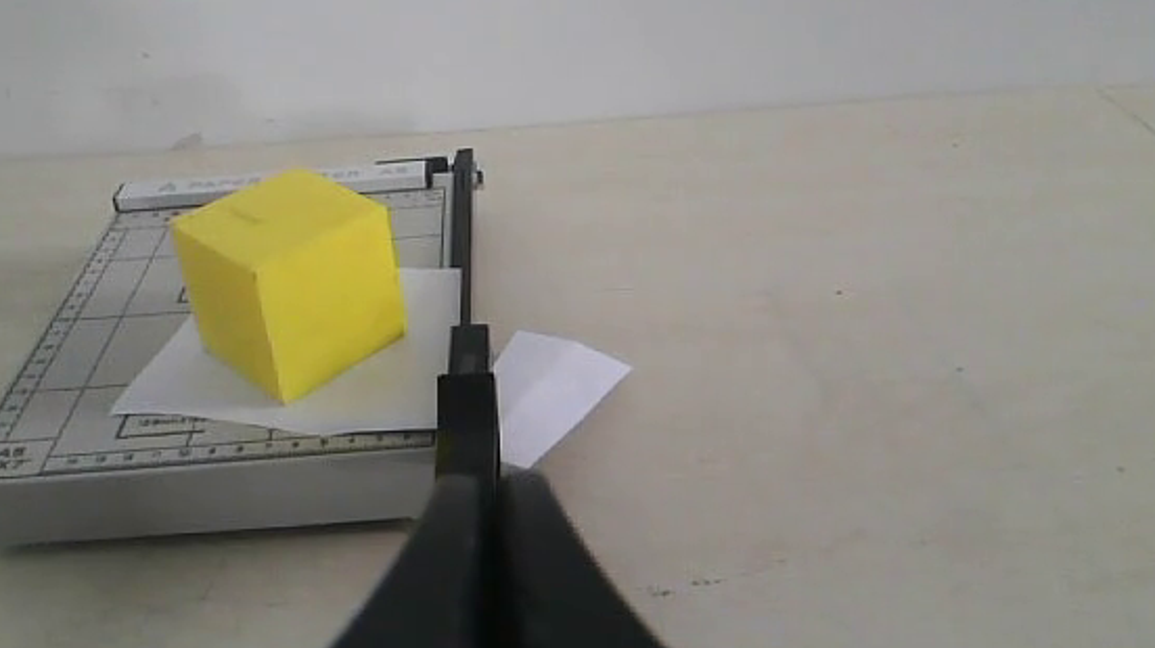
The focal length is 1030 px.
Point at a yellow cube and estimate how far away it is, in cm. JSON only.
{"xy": [287, 264], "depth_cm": 37.9}
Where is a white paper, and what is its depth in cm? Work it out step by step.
Pixel: (553, 379)
Edges: (504, 352), (577, 424)
Apparent size = √((577 − 504)² + (424 − 352)²) = 103 px
Real size ≈ 4.4 cm
Depth = focal length × real size ÷ apparent size = 1030 × 4.4 ÷ 103 = 44.0 cm
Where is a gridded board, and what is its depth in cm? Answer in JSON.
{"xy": [51, 429], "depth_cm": 39.8}
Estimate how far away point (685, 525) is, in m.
0.381
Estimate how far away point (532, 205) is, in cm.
59.9
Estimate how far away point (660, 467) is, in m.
0.407
